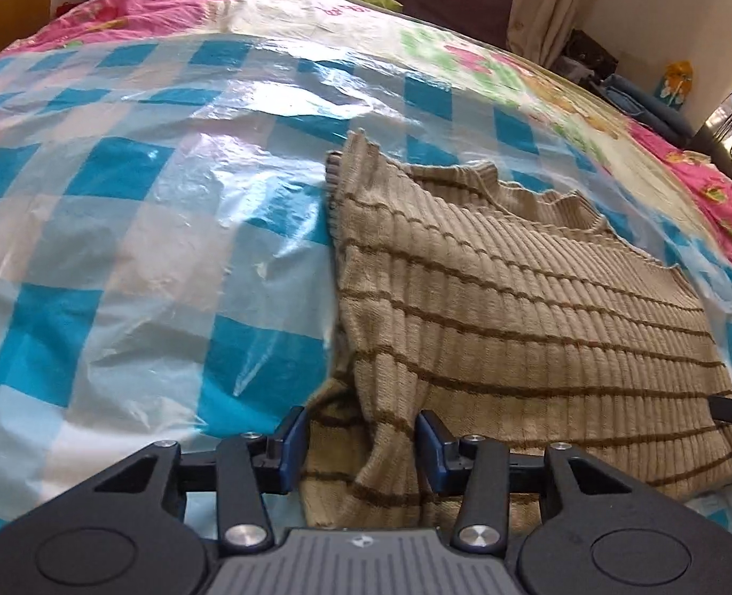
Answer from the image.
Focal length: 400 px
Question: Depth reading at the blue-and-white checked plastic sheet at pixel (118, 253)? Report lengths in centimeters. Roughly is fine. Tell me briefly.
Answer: The camera is 16cm from the blue-and-white checked plastic sheet at pixel (118, 253).

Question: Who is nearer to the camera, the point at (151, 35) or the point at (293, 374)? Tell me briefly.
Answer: That would be the point at (293, 374).

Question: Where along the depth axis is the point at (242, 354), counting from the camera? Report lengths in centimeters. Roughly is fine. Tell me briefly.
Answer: 16cm.

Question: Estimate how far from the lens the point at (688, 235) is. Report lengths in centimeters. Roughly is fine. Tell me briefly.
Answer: Close to 51cm.

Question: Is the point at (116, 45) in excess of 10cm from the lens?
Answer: yes

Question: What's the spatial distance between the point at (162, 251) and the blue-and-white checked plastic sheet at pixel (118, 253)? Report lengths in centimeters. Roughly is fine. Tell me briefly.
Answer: Close to 2cm.

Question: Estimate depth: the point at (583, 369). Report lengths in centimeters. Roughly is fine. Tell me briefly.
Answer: Around 17cm.

